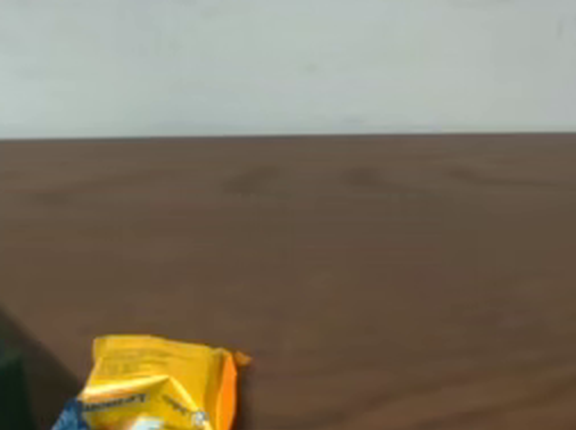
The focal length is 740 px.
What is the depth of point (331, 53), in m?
0.58
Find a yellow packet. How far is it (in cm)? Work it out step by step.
Location: (155, 397)
Opposite edges: (90, 379), (236, 403)
Apparent span = sqrt((236 - 90)^2 + (403 - 379)^2) = 148 px
True span: about 6.2 cm
Distance = focal length * true span / apparent span = 740 * 6.2 / 148 = 31.0 cm
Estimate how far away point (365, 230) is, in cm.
47.5
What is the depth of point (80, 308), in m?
0.40
